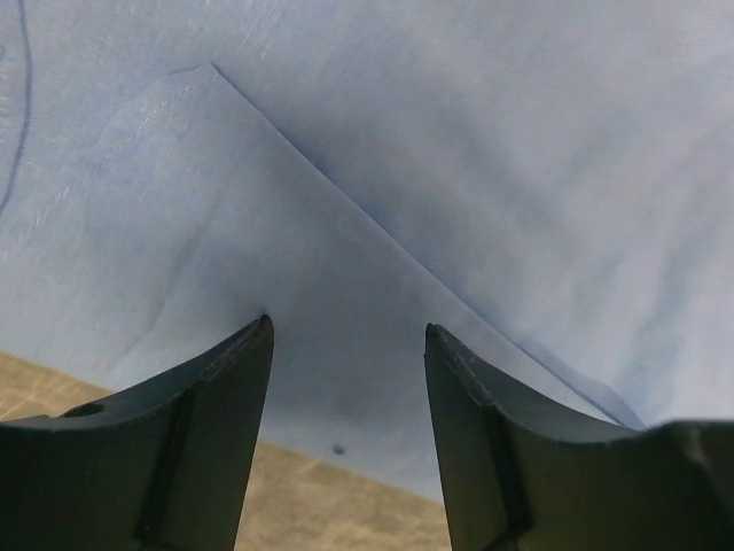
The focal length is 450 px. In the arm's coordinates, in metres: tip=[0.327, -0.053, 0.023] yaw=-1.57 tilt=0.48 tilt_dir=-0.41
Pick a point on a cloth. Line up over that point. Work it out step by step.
Cloth: pixel (360, 171)
Where the gripper would land: (341, 310)
Gap right in the picture ≈ 0.006 m
Gap up in the picture ≈ 0.050 m
Picture right, in the arm's axes = (cos(yaw), sin(yaw)) = (cos(-1.57), sin(-1.57)) = (0.001, -1.000)
Picture up, in the arm's axes = (-sin(yaw), cos(yaw)) = (1.000, 0.001)
Move = gap right × picture right + gap up × picture up = 0.006 × (0.001, -1.000) + 0.050 × (1.000, 0.001) = (0.050, -0.006) m
New position = tip + move = (0.327, -0.053) + (0.050, -0.006) = (0.377, -0.059) m
Length of the move = √(0.050² + (-0.006)²) = 0.050 m
Lined up already (within 0.02 m)? 0.050 ≥ 0.02, so no
